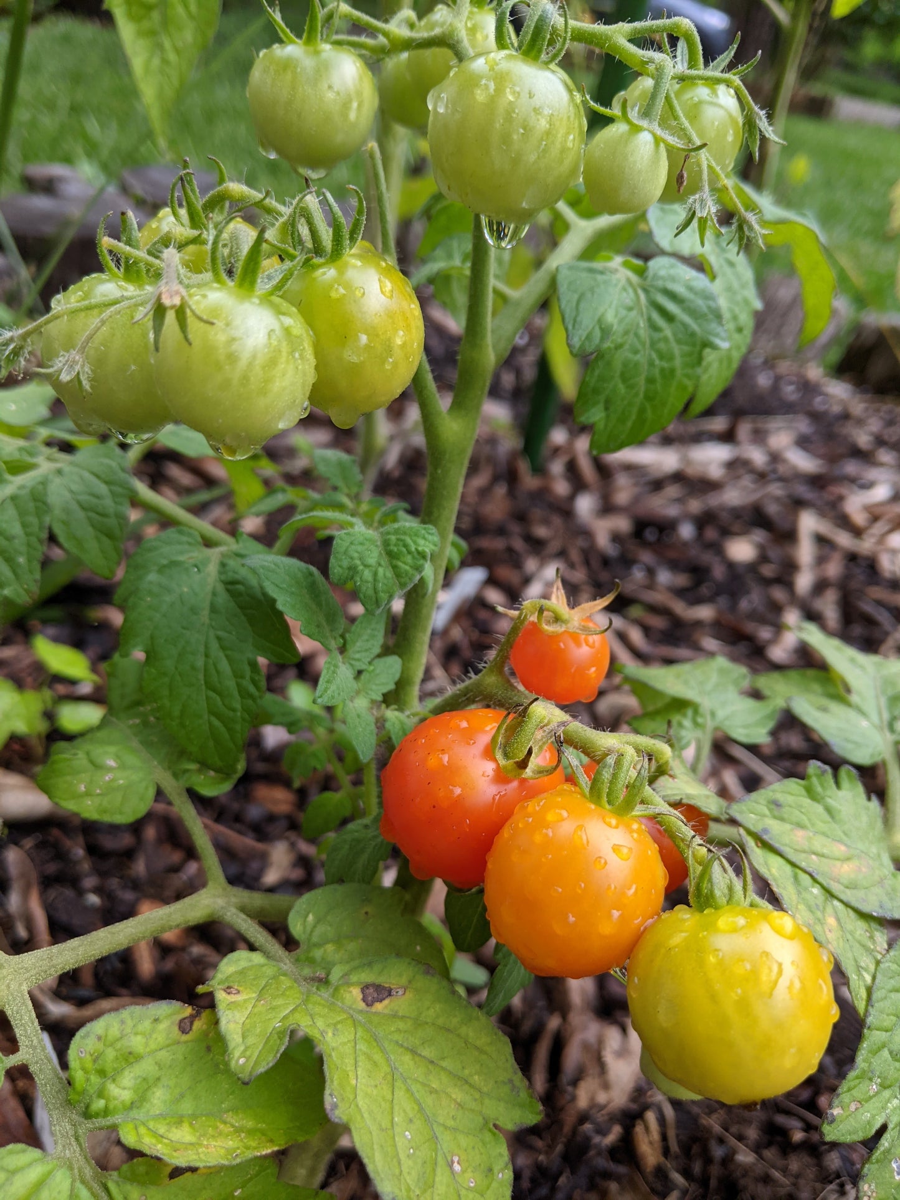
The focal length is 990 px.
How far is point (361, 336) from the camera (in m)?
0.162
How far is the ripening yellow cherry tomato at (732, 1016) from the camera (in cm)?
15.1
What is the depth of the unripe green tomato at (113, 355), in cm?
16.0
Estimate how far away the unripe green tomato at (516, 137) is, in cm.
15.4
